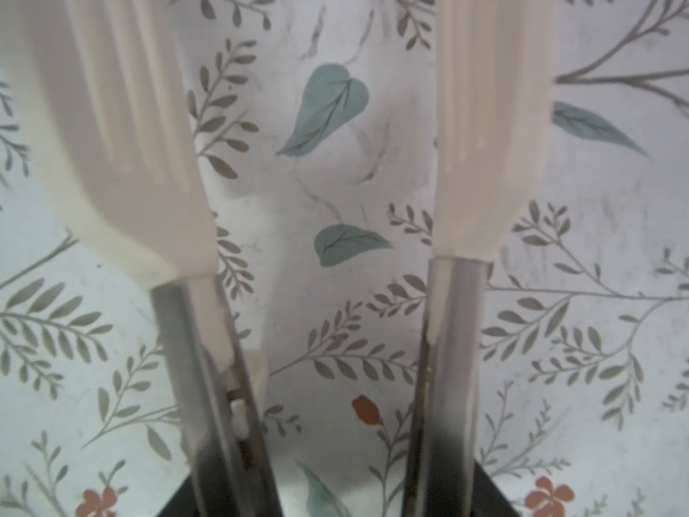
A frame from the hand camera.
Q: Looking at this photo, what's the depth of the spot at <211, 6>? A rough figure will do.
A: about 10 centimeters
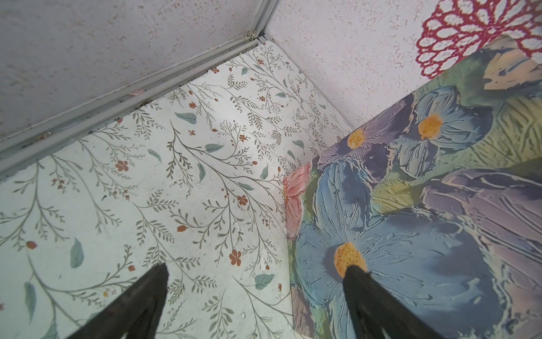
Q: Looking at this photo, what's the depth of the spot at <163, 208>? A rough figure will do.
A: about 24 centimeters
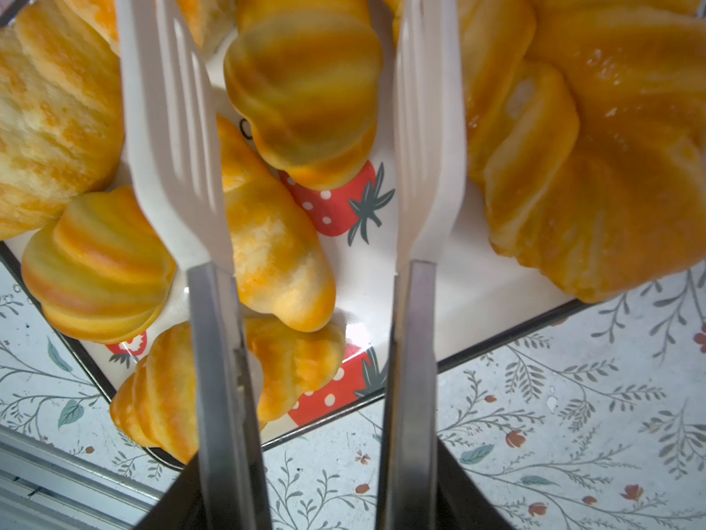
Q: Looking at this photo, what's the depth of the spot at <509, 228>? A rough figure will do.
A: about 14 centimeters
